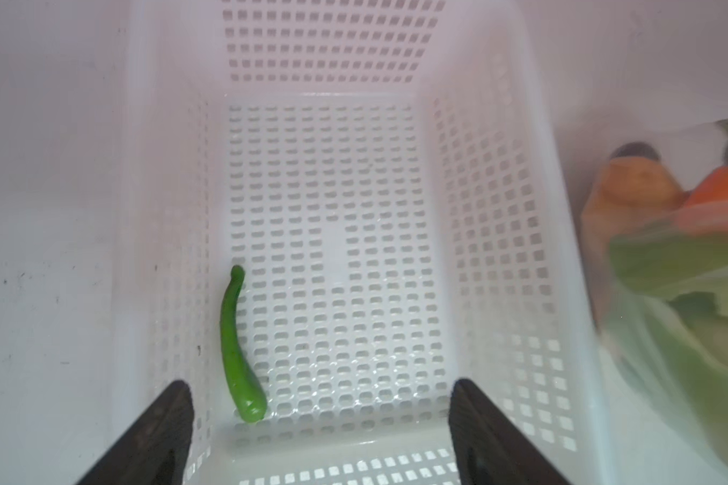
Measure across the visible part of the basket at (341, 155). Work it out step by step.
True size: about 26.4 cm
Edge pixels: (119, 241), (574, 241)
Apparent size = 574 - 119 = 455 px
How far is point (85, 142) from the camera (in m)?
0.30
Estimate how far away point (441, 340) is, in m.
0.30
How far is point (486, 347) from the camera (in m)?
0.27
